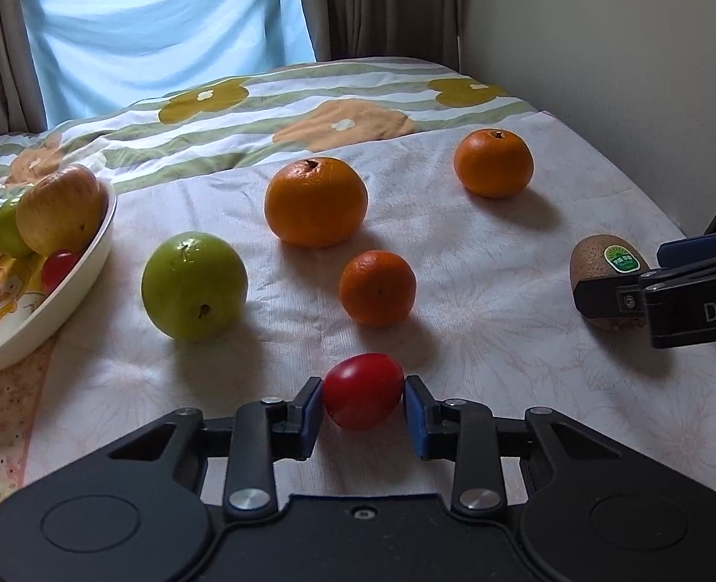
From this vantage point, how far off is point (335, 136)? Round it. Approximately 72 centimeters.
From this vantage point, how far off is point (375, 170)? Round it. Approximately 29 centimeters.
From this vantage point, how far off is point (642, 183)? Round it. Approximately 68 centimeters.
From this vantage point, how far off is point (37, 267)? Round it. Approximately 23 centimeters.
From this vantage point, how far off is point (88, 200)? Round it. Approximately 22 centimeters.
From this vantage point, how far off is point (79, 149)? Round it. Approximately 81 centimeters.
